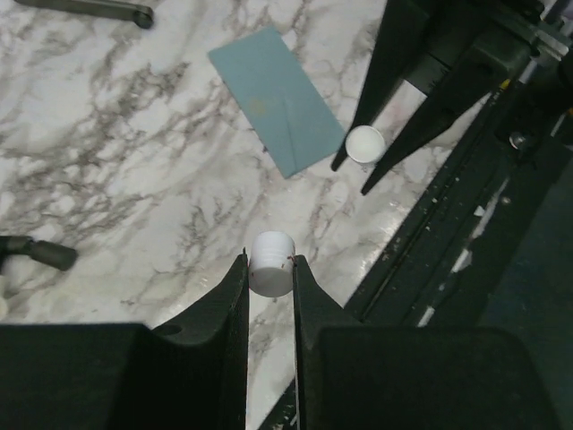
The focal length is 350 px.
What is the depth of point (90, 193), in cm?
44.7
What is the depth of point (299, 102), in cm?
50.2
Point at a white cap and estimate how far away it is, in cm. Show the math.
Pixel: (364, 141)
Edges: (351, 131), (379, 159)
Apparent span = √((379 − 351)² + (159 − 131)²) = 40 px
Physical span ≈ 1.9 cm
Depth = focal length × physical span / apparent span = 350 × 1.9 / 40 = 16.6 cm
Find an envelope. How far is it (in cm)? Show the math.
Pixel: (283, 107)
Edges: (247, 117), (308, 79)
Apparent span = √((308 − 247)² + (117 − 79)²) = 72 px
Physical span ≈ 10.8 cm
Depth = focal length × physical span / apparent span = 350 × 10.8 / 72 = 52.5 cm
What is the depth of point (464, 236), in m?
0.48
